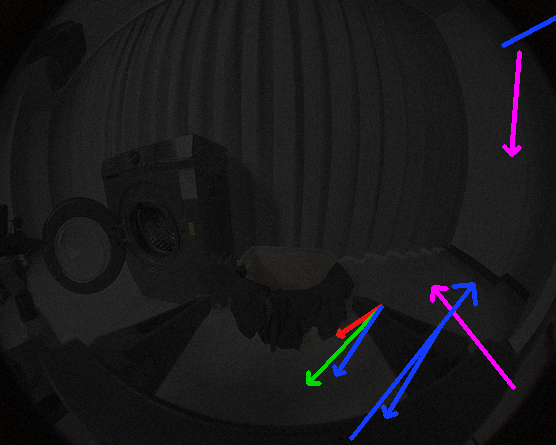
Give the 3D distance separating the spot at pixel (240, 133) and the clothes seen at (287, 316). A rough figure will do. 1.07m
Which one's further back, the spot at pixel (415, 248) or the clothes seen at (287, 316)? the spot at pixel (415, 248)
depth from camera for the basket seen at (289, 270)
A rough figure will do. 0.72m
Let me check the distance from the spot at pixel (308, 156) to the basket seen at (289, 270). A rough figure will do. 0.72m
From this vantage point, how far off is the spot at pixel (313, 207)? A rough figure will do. 1.02m
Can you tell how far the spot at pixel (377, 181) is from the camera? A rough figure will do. 0.91m
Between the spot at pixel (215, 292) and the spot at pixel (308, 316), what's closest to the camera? the spot at pixel (308, 316)
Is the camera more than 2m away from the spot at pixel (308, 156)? no
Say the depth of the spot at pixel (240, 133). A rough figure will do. 0.92m
